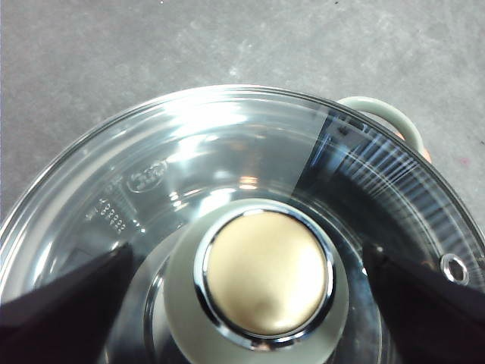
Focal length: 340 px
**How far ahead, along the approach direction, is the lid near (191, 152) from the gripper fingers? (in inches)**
3.8 in

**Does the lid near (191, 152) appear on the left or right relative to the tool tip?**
left

